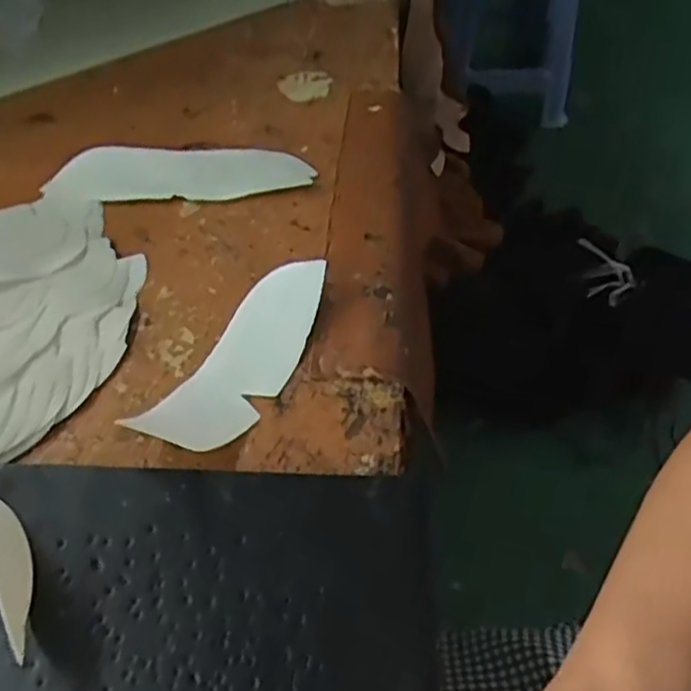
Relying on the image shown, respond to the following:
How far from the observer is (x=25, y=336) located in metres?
0.44

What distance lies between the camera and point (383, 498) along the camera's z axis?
372 mm

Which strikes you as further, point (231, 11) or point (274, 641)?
point (231, 11)

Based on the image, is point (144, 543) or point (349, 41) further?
point (349, 41)

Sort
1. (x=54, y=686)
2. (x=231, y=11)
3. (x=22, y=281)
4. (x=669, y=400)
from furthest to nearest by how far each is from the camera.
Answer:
(x=669, y=400), (x=231, y=11), (x=22, y=281), (x=54, y=686)

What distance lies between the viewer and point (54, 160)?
62.5 cm

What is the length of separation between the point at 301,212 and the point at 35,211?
0.20 metres

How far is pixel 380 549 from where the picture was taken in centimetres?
35.2

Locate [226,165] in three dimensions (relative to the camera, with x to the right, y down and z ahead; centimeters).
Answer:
(-9.7, -14.6, 57.1)

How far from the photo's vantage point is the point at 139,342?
1.549 ft

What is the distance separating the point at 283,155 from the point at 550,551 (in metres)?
0.74

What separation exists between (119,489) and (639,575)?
0.26m

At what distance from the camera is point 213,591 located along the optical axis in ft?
1.14

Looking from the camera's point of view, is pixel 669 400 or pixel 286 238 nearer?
pixel 286 238

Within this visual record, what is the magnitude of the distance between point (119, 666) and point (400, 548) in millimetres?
142

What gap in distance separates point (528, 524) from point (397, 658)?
0.76m

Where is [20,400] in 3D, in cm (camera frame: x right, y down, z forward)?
(-19.5, 3.3, 42.1)

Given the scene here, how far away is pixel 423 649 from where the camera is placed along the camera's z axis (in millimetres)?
329

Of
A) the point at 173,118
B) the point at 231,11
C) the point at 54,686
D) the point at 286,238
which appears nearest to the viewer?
the point at 54,686

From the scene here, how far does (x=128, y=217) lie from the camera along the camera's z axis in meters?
0.55

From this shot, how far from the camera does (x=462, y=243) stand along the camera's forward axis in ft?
4.09

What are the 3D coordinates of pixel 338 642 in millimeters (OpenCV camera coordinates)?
(-3, 140, 330)

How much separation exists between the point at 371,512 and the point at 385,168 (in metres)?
0.30
